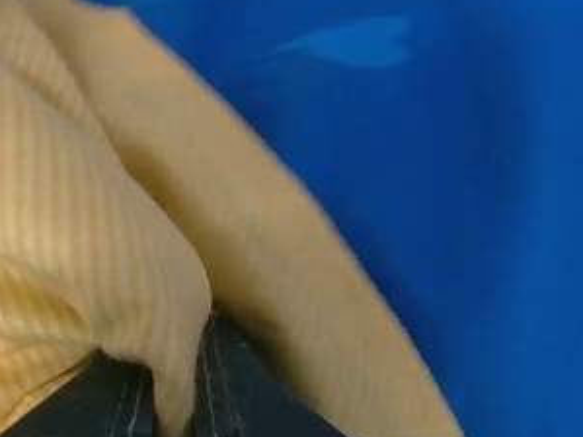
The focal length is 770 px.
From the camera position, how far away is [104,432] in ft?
0.274

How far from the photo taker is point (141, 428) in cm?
8.8

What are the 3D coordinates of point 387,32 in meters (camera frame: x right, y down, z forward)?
(0.030, -0.060, 0.253)

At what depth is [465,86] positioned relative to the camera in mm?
255

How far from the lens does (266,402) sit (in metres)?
0.096

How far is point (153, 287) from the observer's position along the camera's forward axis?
4.29 inches

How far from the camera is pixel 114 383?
0.100 meters

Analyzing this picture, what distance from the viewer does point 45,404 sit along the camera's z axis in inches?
3.62

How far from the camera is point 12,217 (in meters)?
0.106

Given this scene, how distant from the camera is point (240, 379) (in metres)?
0.104

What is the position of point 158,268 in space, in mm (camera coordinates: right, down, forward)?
(-19, 7, 111)

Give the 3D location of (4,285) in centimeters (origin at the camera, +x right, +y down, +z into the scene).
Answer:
(-4.6, 1.1, 11.7)
